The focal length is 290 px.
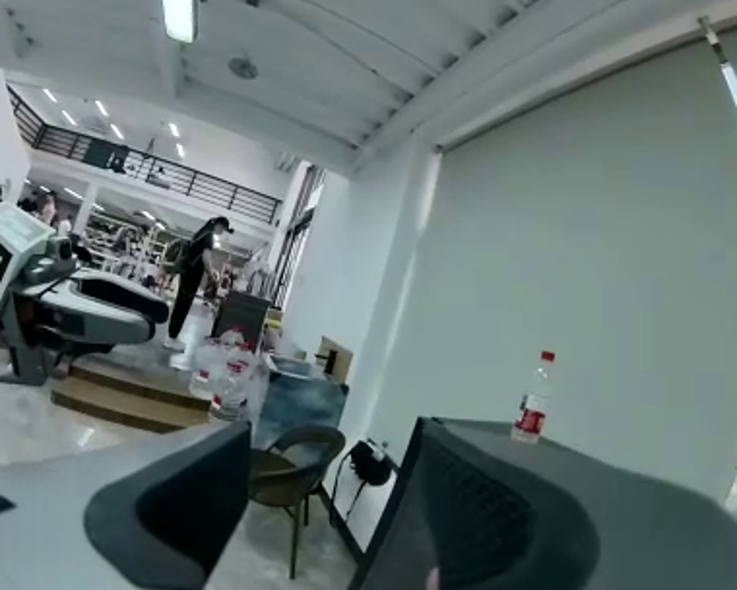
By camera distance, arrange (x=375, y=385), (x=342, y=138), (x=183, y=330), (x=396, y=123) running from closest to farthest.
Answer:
1. (x=375, y=385)
2. (x=396, y=123)
3. (x=342, y=138)
4. (x=183, y=330)

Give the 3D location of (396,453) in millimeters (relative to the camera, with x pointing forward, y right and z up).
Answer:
(1582, 175, -903)

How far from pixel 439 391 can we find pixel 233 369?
60.62 inches

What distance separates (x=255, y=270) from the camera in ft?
17.434

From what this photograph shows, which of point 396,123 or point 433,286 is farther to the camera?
point 396,123

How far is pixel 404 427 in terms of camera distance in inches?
63.20

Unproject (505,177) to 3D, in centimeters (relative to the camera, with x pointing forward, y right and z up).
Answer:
(144.3, 73.5, 61.1)

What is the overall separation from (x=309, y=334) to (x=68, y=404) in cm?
211.6

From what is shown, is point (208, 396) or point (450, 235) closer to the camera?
point (450, 235)

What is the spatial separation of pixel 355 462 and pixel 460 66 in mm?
2424

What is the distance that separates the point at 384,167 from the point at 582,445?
2.231 metres

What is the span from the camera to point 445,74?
1.614m

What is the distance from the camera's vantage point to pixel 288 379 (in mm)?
1625

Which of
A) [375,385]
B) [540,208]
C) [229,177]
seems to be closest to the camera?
[540,208]

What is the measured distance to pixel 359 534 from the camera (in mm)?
1297

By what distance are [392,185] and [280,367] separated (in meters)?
1.522

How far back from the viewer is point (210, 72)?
191.7cm

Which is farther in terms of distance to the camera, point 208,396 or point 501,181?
point 208,396

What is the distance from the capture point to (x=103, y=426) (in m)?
1.454

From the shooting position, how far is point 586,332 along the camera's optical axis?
37.17 inches

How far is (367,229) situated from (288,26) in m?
1.573

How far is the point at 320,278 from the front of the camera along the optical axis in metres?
2.959

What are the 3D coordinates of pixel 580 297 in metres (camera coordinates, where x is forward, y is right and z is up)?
(0.994, 0.795, -0.016)
